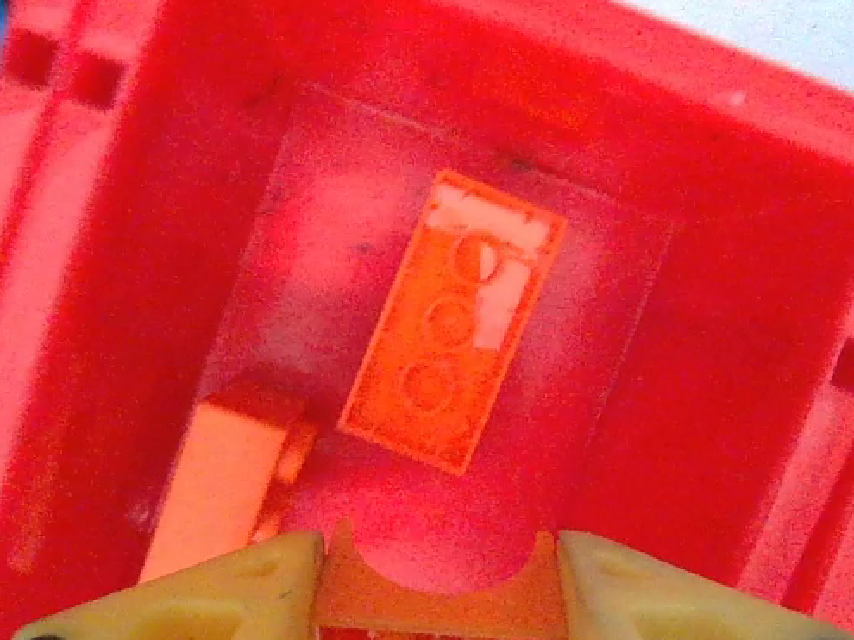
Operator: Tell me if the orange plate seen at (483, 247) is wider than 0.02 metres.
Robot: Yep
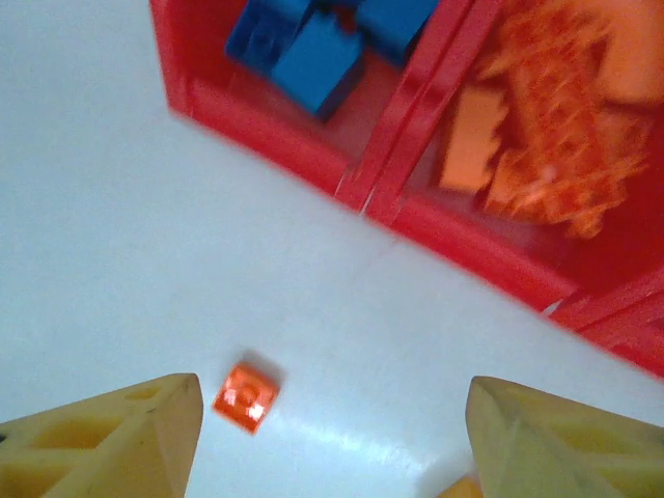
Operator: Tell me if the square orange brick seen at (247, 394) is wider than 0.053 metres.
Robot: Nope
